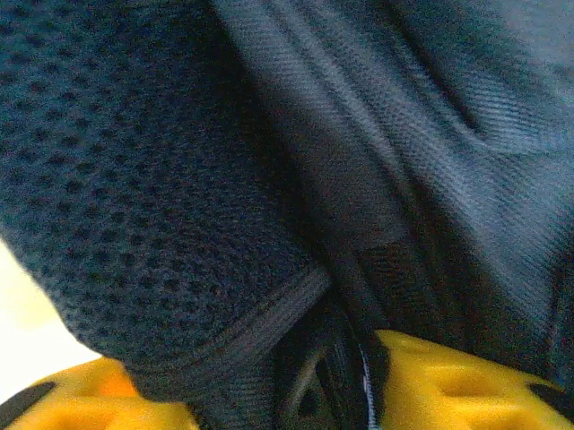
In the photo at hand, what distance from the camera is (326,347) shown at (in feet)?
0.248

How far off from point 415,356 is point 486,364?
0.045 ft

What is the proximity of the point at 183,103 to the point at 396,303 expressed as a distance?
0.063 meters

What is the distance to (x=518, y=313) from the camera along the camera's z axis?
0.239 ft

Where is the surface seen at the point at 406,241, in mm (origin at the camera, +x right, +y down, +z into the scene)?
(26, 5, 76)

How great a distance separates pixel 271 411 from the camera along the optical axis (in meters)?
0.070

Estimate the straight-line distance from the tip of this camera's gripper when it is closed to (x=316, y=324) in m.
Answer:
0.020

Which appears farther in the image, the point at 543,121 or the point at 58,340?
the point at 58,340

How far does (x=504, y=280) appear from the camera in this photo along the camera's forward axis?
0.236ft

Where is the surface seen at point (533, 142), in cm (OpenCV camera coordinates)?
(4.7, -1.4, 6.6)

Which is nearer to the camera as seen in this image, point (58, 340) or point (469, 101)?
point (469, 101)

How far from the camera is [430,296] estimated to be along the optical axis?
80 millimetres

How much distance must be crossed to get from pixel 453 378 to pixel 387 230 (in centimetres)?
3.2

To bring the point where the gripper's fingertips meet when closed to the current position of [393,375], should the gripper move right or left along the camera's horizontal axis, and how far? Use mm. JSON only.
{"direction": "right", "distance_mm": 22}

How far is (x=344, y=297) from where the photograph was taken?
3.28 inches

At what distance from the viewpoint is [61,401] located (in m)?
0.059

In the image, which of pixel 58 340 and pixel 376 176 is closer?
pixel 376 176

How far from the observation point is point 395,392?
2.91 inches

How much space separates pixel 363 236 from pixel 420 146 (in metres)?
0.022

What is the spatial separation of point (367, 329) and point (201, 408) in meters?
0.042

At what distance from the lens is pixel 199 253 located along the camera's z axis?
5.8 centimetres

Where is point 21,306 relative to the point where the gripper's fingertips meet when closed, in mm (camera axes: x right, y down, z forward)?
(-74, -10, 2)

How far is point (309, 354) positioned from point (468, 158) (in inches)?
1.96

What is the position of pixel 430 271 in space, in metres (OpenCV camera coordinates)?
(0.032, 0.012, 0.077)
